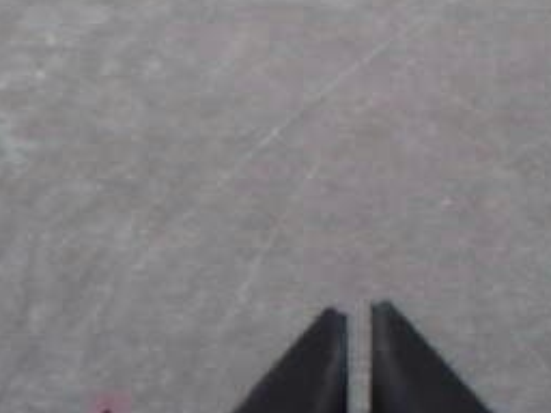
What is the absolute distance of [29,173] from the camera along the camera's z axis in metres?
0.346

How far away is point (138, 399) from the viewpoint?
0.874 feet

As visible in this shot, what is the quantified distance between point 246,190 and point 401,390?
0.759ft

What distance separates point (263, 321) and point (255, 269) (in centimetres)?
2.2

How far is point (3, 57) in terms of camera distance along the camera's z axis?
40.9 cm

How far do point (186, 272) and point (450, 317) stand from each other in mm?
81

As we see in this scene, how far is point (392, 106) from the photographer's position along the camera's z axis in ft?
1.194

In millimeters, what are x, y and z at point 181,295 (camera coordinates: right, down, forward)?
(-27, 26, 294)

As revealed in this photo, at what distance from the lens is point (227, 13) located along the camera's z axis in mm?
429

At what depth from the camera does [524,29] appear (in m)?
0.403

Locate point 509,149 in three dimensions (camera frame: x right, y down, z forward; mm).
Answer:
(82, -20, 339)

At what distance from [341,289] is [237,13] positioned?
0.588ft

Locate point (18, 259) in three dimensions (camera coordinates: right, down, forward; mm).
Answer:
(-79, 16, 312)

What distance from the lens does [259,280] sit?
296 millimetres

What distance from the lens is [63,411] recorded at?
26.5cm

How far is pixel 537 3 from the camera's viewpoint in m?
0.419

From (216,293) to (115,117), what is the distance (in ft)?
0.344

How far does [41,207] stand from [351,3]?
0.571 ft
